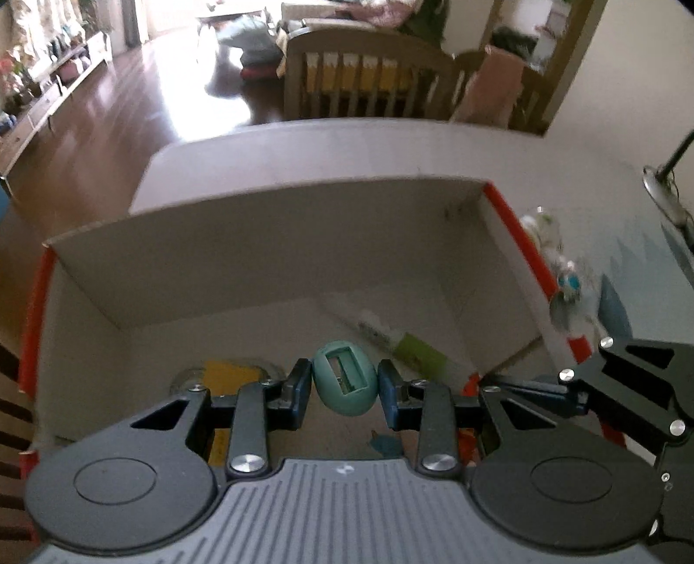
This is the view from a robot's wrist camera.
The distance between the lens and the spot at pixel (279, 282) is 226 mm.
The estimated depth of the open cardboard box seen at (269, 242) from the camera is 191 mm.
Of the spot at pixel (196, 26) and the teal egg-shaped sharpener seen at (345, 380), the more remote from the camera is the spot at pixel (196, 26).
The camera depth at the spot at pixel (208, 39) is 2206 mm.
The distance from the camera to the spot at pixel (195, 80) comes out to 2013 mm.
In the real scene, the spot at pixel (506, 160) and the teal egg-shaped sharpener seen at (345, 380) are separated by 426 mm, point to point.
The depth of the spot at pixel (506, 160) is 418 mm.
